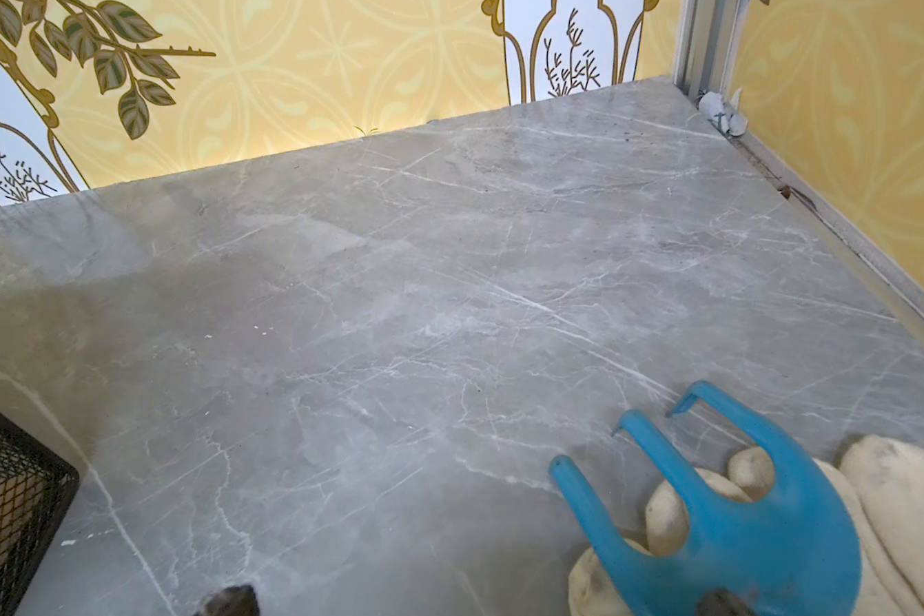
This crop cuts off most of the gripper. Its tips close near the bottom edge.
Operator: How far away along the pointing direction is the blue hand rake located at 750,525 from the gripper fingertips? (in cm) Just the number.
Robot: 4.1
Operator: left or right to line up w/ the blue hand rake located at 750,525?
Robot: right
